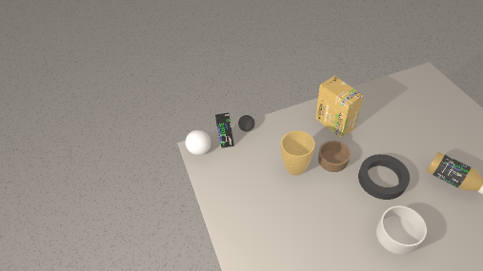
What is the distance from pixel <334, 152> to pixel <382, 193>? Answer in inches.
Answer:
6 inches
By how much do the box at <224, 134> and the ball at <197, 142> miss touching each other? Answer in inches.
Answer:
1 inch
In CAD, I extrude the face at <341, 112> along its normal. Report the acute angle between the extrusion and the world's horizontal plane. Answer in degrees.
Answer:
0 degrees
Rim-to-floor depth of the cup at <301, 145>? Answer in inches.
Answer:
4 inches
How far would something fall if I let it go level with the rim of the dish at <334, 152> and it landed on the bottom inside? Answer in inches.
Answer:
1 inch
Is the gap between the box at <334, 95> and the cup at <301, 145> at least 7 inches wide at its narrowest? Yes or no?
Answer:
No
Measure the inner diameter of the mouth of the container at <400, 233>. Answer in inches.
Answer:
3 inches
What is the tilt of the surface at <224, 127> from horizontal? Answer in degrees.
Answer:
89 degrees
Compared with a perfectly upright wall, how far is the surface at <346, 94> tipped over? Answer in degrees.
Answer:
89 degrees
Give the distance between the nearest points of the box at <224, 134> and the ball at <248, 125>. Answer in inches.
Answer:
1 inch
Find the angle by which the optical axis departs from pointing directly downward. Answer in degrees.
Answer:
41 degrees
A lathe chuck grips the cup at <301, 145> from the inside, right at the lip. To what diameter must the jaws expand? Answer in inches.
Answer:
3 inches
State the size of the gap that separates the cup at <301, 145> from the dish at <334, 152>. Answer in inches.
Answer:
1 inch
